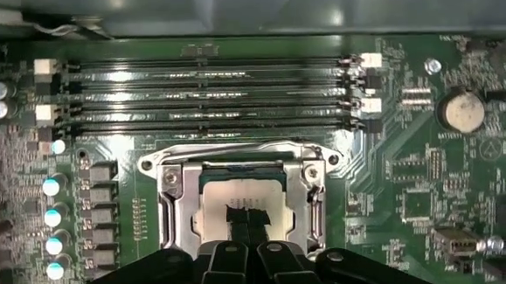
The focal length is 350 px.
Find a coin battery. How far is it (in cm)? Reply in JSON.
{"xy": [460, 111], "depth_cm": 17.4}
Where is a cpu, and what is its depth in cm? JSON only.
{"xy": [239, 196], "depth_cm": 16.9}
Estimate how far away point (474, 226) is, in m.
0.184
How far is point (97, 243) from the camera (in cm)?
17.0
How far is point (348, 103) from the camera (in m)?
0.172
